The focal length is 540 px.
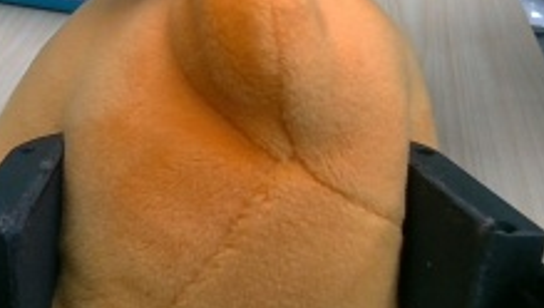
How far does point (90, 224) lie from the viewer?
7.7 cm

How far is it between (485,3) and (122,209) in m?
0.330

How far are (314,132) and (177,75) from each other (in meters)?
0.021

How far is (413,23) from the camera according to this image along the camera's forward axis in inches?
12.94

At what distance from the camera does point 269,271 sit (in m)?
0.074

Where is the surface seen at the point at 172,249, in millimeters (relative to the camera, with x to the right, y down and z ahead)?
(-14, 13, 73)

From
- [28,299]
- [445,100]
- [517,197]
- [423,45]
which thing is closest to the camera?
[28,299]

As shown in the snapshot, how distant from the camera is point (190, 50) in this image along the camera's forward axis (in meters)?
0.075

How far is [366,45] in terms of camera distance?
0.081m

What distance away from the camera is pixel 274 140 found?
0.246 ft

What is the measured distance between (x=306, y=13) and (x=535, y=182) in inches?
7.99

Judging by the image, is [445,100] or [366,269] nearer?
[366,269]

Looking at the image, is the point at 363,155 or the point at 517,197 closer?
the point at 363,155

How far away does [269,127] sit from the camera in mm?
75

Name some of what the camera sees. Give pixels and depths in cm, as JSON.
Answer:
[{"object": "orange plush toy", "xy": [229, 212], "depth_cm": 7.3}]

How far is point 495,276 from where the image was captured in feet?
0.250

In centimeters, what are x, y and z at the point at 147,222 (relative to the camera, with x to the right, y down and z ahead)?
(-1.7, 1.0, 7.4)

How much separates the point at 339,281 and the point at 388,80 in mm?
30
